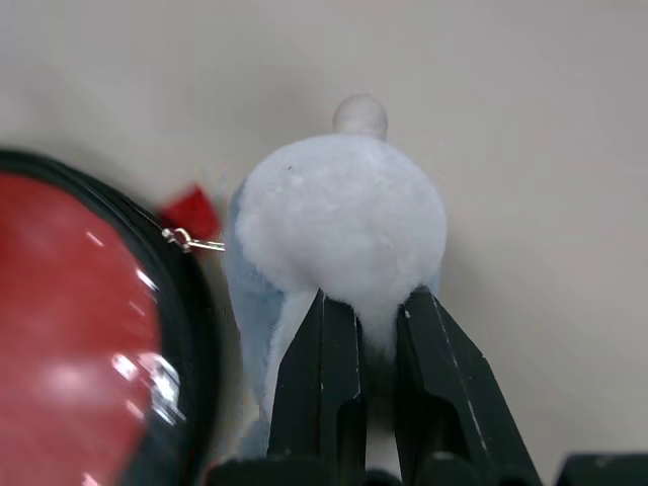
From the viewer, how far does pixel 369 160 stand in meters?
0.082

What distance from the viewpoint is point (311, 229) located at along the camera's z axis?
7.9 cm

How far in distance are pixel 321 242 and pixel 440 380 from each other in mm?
32

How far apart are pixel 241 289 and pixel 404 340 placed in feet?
0.144

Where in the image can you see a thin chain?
(193, 242)

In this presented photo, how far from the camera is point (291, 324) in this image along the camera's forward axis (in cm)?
8.5

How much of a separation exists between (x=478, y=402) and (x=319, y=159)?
2.13 inches

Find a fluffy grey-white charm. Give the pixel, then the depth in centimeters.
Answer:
[339, 217], 7.8 centimeters

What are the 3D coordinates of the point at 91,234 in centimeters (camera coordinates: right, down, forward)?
(-8.7, -0.3, 15.1)

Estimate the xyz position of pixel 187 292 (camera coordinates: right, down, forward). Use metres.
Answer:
(-0.049, 0.018, 0.150)

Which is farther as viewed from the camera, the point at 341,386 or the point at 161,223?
the point at 161,223

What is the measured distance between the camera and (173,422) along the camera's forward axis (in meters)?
0.137

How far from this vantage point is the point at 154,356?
142 millimetres

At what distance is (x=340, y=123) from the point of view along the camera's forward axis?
0.097 meters

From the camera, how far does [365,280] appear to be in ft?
0.246

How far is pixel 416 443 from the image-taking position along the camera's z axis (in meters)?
0.065

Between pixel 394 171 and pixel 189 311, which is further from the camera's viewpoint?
pixel 189 311

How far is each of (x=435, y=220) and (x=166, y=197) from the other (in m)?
0.125

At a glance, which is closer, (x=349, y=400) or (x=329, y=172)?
(x=349, y=400)
